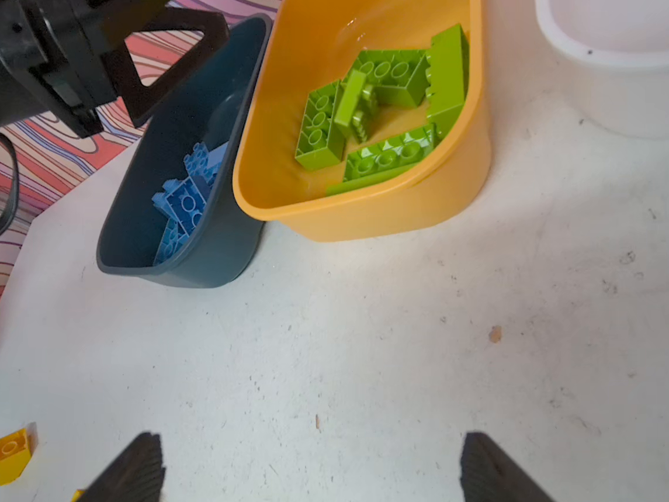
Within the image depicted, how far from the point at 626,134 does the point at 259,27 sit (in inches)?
11.69

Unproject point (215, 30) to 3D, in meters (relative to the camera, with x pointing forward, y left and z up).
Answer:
(0.228, 0.073, 0.126)

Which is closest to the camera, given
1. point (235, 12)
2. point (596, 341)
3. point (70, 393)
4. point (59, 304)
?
point (596, 341)

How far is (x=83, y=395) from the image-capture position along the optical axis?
386 mm

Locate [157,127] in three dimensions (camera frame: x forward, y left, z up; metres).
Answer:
(0.398, 0.190, 0.124)

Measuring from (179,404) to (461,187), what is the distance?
25.4cm

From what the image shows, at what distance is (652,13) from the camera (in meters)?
0.211

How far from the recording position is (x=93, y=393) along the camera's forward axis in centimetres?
37.7

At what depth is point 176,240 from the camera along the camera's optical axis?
0.376 m

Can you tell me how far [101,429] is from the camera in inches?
13.65

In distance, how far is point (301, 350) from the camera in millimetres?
260

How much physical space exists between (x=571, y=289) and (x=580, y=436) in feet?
0.190

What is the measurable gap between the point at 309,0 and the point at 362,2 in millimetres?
48

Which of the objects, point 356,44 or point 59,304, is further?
point 59,304

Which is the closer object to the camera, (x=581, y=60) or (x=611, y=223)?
(x=581, y=60)

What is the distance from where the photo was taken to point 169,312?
358 mm

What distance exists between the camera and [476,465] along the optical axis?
0.092 m

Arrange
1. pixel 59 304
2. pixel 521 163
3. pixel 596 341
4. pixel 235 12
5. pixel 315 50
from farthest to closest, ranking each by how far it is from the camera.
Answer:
pixel 59 304
pixel 235 12
pixel 315 50
pixel 521 163
pixel 596 341

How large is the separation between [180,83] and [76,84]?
87mm

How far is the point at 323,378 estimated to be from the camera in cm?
24.3

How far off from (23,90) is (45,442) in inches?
15.22

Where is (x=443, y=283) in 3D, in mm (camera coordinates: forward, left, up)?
(224, -59, -17)

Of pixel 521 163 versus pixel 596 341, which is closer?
pixel 596 341
